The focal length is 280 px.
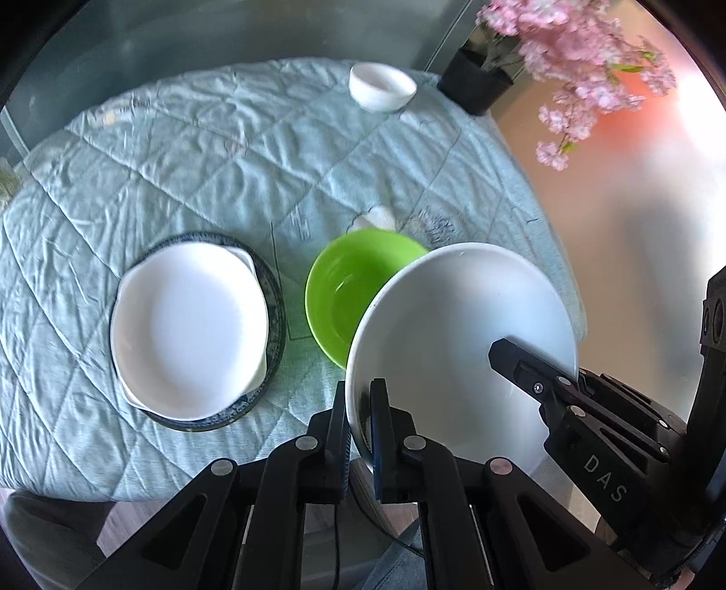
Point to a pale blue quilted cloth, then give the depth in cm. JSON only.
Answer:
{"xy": [191, 150], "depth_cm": 25.5}

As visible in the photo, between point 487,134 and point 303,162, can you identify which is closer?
point 303,162

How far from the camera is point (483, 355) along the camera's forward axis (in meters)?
0.137

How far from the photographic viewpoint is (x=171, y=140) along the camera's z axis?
24.8cm

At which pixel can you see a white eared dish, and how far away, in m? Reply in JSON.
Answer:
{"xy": [191, 327], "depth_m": 0.215}

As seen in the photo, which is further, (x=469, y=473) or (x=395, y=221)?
(x=395, y=221)

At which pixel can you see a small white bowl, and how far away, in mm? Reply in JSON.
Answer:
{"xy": [384, 86], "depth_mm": 326}

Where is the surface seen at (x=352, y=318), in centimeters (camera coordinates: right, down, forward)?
(-1.0, 0.3, 25.7)

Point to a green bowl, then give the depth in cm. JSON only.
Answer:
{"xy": [354, 291], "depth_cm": 26.1}

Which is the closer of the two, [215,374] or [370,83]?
[215,374]

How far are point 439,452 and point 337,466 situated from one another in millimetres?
29

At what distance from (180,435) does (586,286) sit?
65.4 centimetres

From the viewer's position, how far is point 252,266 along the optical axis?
0.223 metres

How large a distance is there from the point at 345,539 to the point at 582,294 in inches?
22.33

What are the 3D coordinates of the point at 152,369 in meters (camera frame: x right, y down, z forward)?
(-0.189, 0.049, 0.195)

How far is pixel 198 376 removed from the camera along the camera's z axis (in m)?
0.208

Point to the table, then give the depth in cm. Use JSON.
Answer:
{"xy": [254, 159], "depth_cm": 27.6}

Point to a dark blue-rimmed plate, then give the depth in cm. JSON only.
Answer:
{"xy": [272, 300], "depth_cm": 24.1}

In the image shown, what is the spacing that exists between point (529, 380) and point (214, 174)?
0.348 meters

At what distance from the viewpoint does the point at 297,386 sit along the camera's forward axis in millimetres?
233

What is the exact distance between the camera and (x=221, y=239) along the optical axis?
23.6 cm

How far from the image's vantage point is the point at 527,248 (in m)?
0.362

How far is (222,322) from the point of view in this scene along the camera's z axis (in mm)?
223
